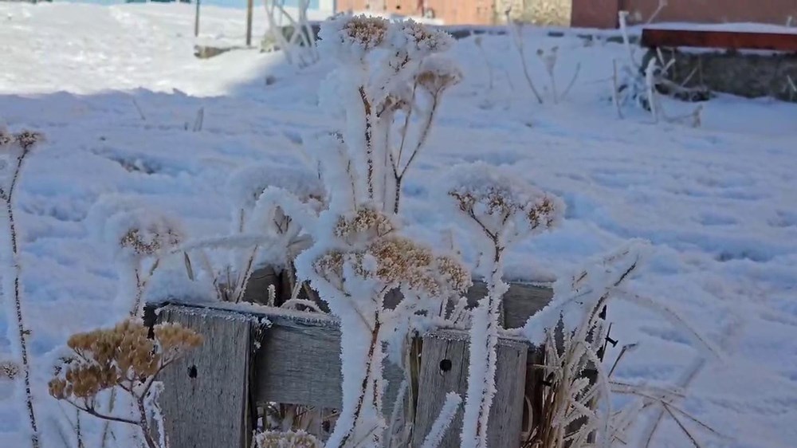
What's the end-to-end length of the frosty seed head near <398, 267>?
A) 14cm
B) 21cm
A
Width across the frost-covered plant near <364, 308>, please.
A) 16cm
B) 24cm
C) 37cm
A
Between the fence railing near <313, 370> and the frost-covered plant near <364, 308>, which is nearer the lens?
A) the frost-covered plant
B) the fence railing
A
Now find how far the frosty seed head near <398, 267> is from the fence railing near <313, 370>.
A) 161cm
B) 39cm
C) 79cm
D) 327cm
B
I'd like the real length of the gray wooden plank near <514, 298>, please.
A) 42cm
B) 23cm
A
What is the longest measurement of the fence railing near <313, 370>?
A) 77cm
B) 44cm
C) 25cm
B
